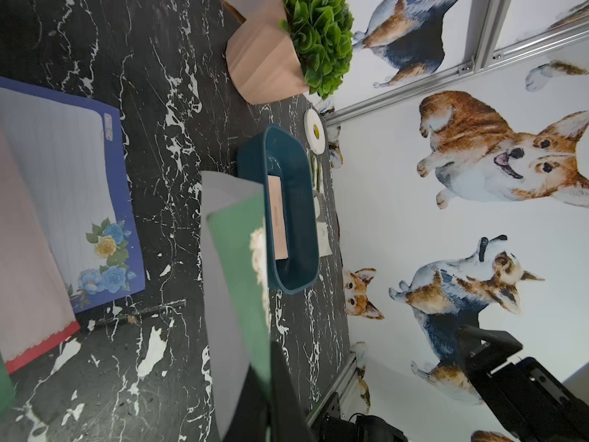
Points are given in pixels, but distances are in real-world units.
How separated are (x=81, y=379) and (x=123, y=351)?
32 millimetres

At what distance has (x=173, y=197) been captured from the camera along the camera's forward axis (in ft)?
0.883

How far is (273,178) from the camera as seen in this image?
1.466 ft

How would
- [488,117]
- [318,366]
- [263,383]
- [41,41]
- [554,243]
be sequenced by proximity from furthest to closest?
[488,117], [554,243], [318,366], [41,41], [263,383]

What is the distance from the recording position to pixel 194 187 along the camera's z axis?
298 mm

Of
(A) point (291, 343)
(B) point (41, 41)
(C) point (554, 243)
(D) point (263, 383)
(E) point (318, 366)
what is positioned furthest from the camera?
(C) point (554, 243)

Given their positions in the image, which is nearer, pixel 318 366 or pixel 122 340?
pixel 122 340

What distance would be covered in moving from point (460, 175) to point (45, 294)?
85.6 centimetres

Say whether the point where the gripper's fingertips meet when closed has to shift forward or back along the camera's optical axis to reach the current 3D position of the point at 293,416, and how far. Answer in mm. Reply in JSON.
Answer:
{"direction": "back", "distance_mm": 34}

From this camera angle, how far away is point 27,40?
16.6 centimetres

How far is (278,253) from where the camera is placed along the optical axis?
1.419 feet

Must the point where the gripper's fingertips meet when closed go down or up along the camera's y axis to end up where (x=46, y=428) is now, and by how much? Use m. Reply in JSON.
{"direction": "down", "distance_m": 0.088}

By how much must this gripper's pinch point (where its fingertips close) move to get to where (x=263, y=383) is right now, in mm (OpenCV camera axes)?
(1, -5, -25)

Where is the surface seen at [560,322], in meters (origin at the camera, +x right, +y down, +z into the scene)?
(0.585, 0.211, 0.622)

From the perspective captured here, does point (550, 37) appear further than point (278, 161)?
Yes

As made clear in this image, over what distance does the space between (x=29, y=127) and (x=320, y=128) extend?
0.672 m

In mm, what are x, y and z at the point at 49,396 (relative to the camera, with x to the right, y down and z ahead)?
(-176, 118, 160)

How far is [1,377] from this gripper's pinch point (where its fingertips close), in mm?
177

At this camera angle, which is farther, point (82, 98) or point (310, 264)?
point (310, 264)

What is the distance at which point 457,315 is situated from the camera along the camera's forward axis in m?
0.705

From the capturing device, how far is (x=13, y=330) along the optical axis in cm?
13.9

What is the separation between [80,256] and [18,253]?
0.038 meters

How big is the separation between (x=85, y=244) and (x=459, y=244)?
0.807 meters

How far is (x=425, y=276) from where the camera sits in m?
0.743

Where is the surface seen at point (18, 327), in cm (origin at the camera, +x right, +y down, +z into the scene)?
(-17.8, 6.4, 14.1)

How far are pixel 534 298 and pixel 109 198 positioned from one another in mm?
863

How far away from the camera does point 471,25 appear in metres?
0.585
